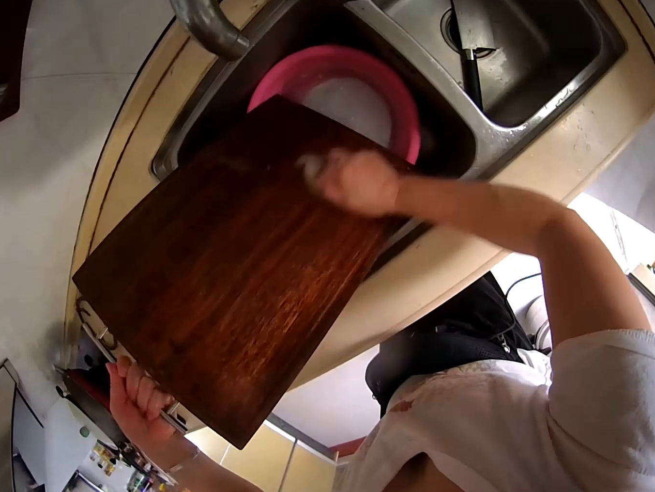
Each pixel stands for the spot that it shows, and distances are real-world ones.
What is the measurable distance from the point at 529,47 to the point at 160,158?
2.305ft

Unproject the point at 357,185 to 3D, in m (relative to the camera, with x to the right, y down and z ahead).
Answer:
(0.035, -0.070, 0.341)

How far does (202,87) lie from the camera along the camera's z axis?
0.358m

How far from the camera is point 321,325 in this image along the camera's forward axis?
1.040 feet

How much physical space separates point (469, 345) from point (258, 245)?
313 mm

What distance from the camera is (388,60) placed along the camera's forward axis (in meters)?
0.383

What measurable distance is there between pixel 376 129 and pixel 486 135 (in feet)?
0.671

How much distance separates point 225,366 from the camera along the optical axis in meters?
0.275

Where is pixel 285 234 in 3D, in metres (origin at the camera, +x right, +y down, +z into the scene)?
(-0.050, -0.013, 0.356)

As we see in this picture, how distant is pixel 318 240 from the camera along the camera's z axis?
1.181 feet

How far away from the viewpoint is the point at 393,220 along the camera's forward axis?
0.395 metres

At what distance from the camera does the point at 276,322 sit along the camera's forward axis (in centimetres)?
30.7

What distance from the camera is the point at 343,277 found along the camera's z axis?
13.52 inches

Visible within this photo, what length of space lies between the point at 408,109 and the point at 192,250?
0.380 meters

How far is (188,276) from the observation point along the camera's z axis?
31.4 cm

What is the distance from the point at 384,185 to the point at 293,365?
225 mm

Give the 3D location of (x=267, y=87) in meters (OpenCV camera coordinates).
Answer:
(-0.102, -0.269, 0.451)

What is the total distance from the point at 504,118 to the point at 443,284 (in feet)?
1.054
